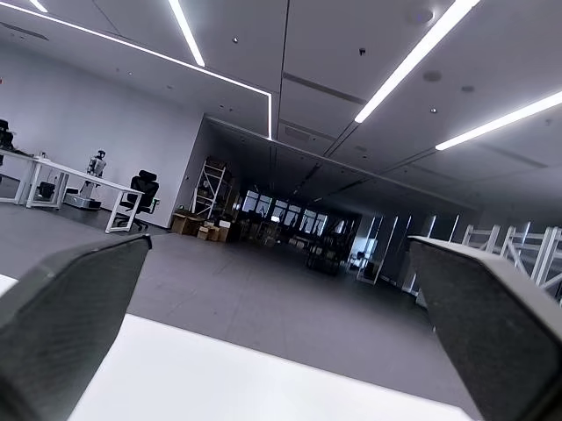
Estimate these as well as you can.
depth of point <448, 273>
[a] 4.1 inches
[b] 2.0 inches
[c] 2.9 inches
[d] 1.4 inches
c
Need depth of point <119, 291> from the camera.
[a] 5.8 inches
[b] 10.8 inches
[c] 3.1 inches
c
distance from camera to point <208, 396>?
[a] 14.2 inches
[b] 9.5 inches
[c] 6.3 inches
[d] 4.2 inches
a
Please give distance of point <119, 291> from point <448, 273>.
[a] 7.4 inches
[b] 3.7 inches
b
